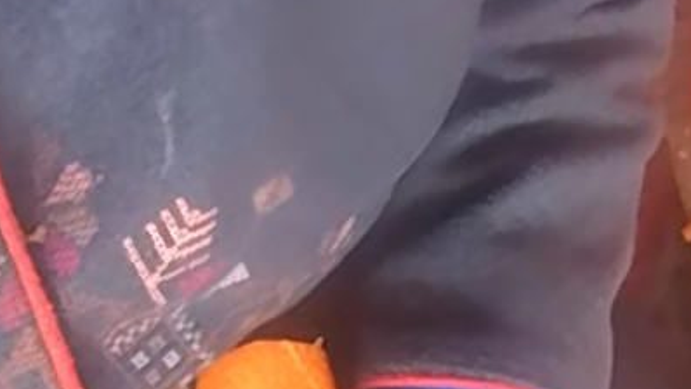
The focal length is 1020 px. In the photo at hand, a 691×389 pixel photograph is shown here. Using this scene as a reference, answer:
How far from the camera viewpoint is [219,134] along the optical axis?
0.215m

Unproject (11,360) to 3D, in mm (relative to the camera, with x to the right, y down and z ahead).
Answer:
(-71, 35, 226)

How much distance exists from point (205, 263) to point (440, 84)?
76 millimetres

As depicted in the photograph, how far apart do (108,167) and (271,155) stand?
0.115 feet

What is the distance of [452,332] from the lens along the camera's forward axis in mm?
288

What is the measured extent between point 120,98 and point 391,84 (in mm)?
67

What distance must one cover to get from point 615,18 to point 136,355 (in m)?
0.183

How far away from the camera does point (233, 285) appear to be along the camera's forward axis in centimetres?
26.1

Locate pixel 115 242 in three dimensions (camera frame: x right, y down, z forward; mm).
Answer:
(-50, 10, 227)

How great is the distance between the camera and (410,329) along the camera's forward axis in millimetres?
295

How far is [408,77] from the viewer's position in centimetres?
25.5

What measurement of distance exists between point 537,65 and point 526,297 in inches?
3.02

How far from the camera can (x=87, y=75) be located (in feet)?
0.735

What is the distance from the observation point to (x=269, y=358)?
0.285 meters

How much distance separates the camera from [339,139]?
0.817 ft

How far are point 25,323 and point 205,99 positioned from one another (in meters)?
0.062

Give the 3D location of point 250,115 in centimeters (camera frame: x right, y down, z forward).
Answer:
(-2.0, -1.7, 21.5)

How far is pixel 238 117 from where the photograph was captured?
0.701 ft
